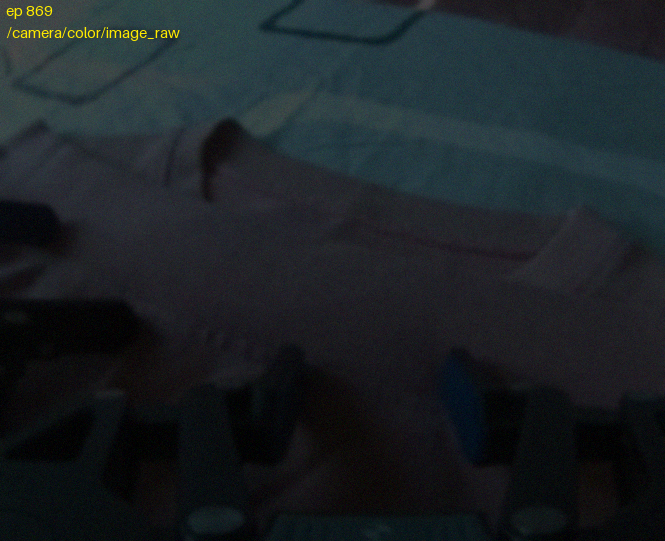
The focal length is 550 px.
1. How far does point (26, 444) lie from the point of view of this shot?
73 mm
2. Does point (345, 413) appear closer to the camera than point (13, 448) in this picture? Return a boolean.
false
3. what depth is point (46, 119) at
307 mm
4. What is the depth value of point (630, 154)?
232 mm
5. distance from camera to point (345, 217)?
217 mm
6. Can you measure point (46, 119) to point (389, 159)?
221 mm
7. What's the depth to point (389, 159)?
245 mm
